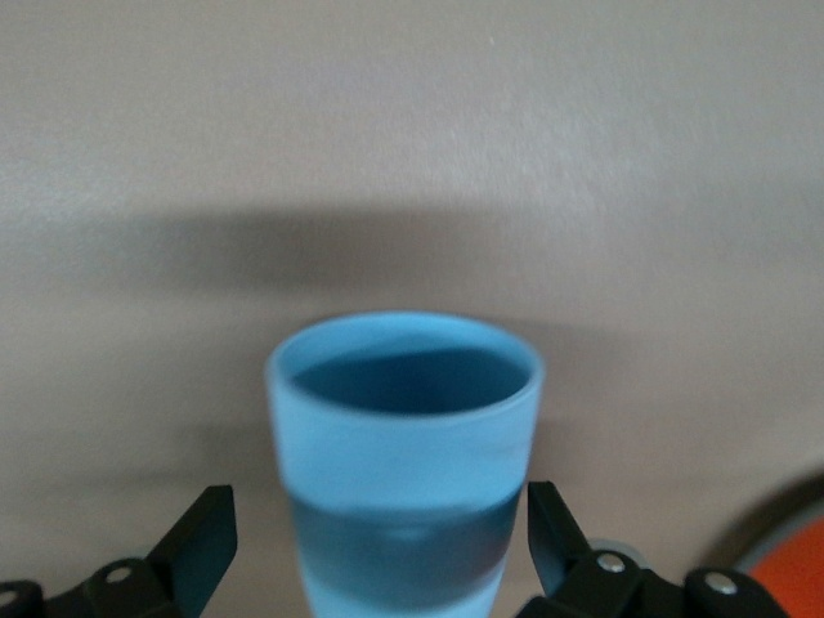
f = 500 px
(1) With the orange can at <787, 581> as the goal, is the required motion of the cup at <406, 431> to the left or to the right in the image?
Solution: right
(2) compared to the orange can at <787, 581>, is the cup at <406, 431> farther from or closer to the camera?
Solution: closer
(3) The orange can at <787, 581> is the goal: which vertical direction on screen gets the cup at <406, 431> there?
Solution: down
